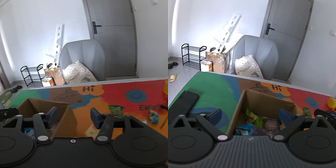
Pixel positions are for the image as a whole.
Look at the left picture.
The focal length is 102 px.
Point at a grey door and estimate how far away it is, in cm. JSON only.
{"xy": [113, 36], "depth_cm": 155.7}
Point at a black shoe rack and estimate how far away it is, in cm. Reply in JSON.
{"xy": [32, 75], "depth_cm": 239.2}
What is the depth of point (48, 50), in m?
1.966
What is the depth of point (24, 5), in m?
1.516
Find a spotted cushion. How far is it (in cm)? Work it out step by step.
Pixel: (78, 74)
Opposite edges: (62, 73), (90, 70)
Span in pixels = √((90 - 62)² + (73 - 70)²) = 28 px
Physical span ≈ 27.2 cm
Depth = focal length × physical span / span in pixels = 102 × 27.2 / 28 = 99.1 cm
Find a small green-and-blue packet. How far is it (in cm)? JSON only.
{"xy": [152, 116], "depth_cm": 22.6}
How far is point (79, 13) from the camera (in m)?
1.480
